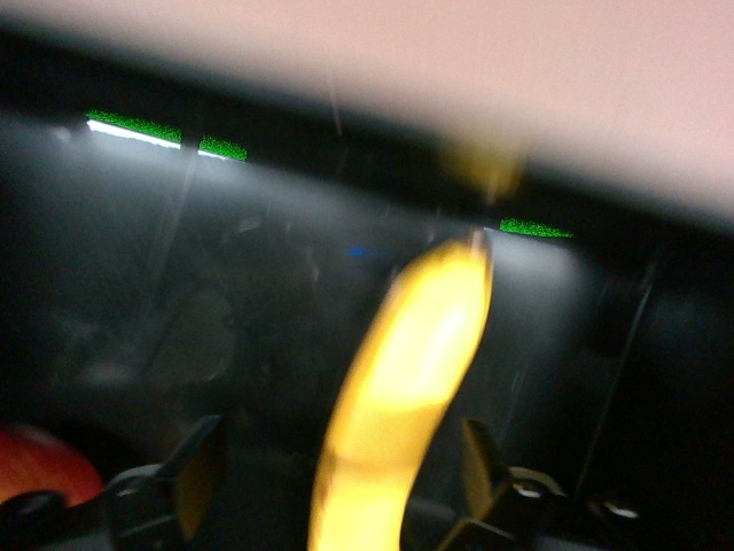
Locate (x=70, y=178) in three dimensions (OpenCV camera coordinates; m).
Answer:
(-0.123, -0.042, 0.181)

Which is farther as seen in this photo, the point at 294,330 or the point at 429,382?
the point at 294,330

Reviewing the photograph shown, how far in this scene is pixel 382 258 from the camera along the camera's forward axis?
182 millimetres

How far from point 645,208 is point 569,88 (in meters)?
0.057

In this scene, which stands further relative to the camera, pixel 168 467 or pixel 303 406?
pixel 303 406

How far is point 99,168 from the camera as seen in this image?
0.589 feet

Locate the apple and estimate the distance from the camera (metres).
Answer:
[40, 465], 0.160 metres

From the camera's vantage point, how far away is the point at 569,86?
17.4 centimetres

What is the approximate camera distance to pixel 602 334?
18.4cm

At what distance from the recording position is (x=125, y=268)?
0.603 feet

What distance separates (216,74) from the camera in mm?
174

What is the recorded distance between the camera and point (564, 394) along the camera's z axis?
7.35 inches

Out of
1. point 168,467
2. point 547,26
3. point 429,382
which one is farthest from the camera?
point 547,26

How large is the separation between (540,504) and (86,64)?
21.8 cm

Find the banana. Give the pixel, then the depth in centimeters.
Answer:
[413, 367], 14.1 centimeters

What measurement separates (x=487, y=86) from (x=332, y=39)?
64 mm

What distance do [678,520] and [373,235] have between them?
170 millimetres

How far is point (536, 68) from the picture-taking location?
0.173 m

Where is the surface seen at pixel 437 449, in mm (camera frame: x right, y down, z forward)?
(29, 73, 190)
